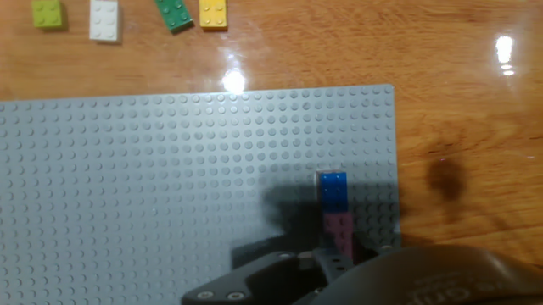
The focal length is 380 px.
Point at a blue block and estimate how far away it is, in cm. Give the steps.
Position in the image: (334, 200)
Edge pixels: (321, 193), (346, 191)
Span in the image = √((346 - 321)² + (193 - 191)²) = 25 px
True span ≈ 1.5 cm
Distance from the camera = focal length · true span / span in the image = 380 · 1.5 / 25 = 22.8 cm
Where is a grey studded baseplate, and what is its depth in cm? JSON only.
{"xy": [149, 178], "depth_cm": 24.9}
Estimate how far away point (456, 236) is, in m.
0.27
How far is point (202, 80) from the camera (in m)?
0.25
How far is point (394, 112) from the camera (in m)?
0.26
